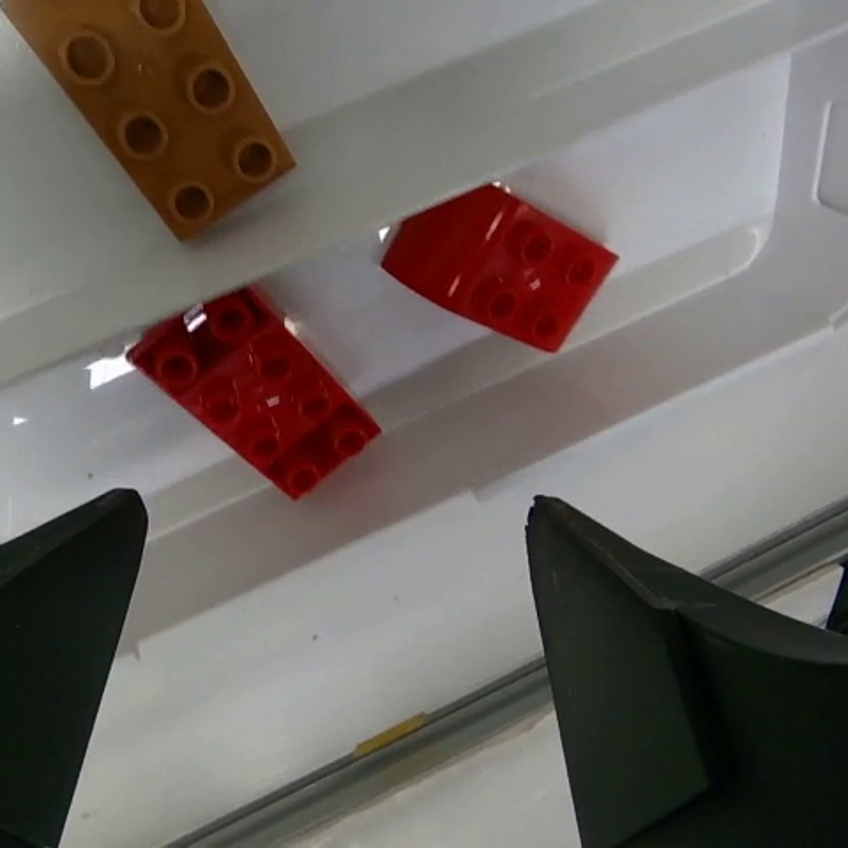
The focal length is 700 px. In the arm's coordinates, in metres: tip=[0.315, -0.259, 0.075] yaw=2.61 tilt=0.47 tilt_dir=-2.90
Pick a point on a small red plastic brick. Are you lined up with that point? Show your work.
Small red plastic brick: pixel (483, 255)
Where the gripper would land: (283, 423)
Error right in the picture ≈ 0.051 m
Error up in the picture ≈ 0.039 m
Picture right, in the arm's axes = (cos(yaw), sin(yaw)) = (cos(2.61), sin(2.61)) = (-0.862, 0.507)
Picture up, in the arm's axes = (-sin(yaw), cos(yaw)) = (-0.507, -0.862)
Move = error right × picture right + error up × picture up = 0.051 × (-0.862, 0.507) + 0.039 × (-0.507, -0.862) = (-0.064, -0.008) m
Goal = tip + move = (0.315, -0.259) + (-0.064, -0.008) = (0.251, -0.267) m
Distance to move = √((-0.064)² + (-0.008)²) = 0.064 m
Lined up (within 0.02 m)? 0.064 ≥ 0.02, so no
